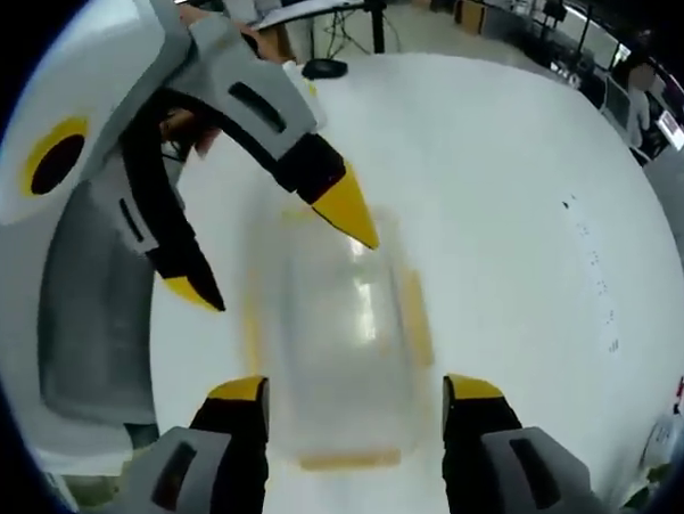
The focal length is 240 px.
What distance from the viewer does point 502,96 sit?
33.1 centimetres

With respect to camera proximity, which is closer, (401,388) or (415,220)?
(401,388)

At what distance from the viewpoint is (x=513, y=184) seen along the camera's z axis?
0.24m

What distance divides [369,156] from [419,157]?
0.209 ft

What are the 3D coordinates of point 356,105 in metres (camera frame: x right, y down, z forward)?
(0.021, -0.248, 0.338)

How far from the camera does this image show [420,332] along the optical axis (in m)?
0.20

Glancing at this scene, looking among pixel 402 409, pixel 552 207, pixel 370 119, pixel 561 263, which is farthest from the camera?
pixel 370 119

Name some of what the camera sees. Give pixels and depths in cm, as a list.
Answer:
- blurred container (335, 325): 21.3 cm

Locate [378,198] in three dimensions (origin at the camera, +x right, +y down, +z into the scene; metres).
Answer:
(0.040, -0.064, 0.258)

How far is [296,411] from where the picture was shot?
18.5 centimetres

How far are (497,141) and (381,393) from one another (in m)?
0.37

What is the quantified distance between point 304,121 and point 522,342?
25.2 centimetres

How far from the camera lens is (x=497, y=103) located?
1.049 ft

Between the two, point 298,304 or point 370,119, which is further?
point 370,119

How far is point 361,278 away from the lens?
0.23 metres

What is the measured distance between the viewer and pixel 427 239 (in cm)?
23.2

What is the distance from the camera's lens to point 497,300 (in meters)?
0.20

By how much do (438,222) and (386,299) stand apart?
99mm
